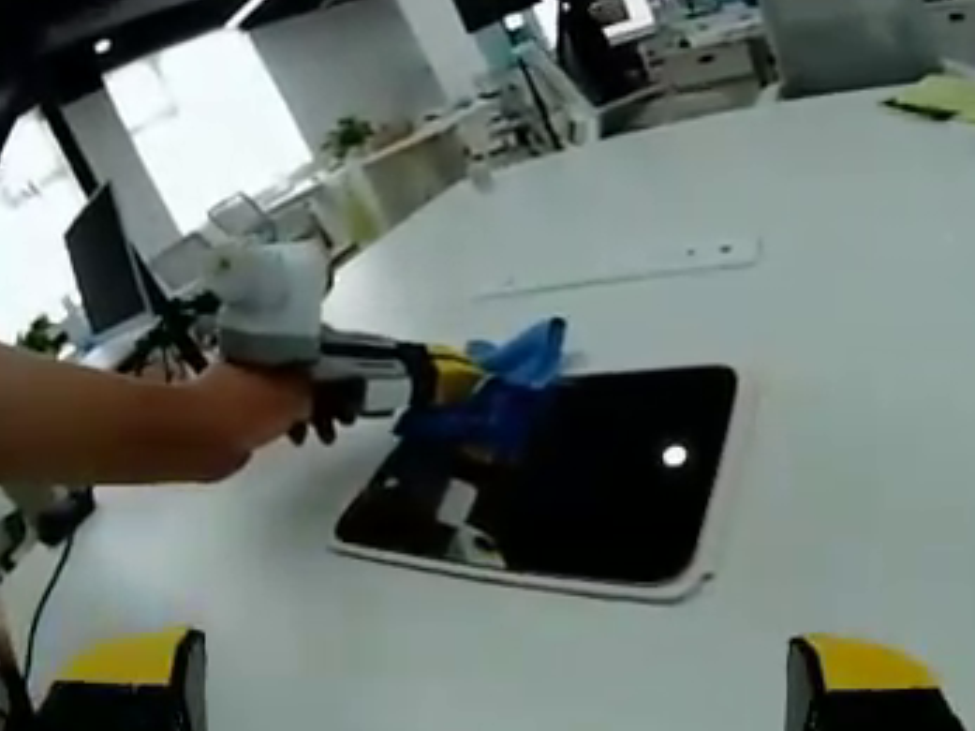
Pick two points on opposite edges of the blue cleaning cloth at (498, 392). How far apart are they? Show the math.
True size ≈ 11.5 cm
Edge pixels: (452, 443), (564, 321)
Size in pixels = √((564 - 452)² + (443 - 321)²) = 166 px
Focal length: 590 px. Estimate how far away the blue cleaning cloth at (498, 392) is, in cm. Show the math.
Depth = focal length × true size / size in pixels = 590 × 11.5 / 166 = 40.9 cm
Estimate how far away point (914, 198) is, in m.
0.393
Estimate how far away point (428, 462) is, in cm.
38.1
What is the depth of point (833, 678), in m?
0.078
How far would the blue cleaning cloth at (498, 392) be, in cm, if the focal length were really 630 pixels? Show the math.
Depth = focal length × true size / size in pixels = 630 × 11.5 / 166 = 43.6 cm
